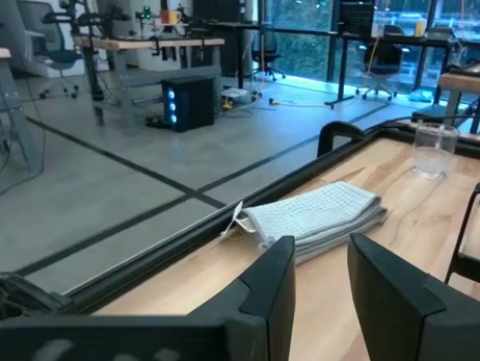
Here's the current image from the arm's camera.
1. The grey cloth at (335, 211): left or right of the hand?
right
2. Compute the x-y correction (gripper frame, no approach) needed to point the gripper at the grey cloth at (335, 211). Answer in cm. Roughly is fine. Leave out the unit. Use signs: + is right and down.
5, 12
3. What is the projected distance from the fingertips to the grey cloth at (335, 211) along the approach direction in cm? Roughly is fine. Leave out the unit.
31
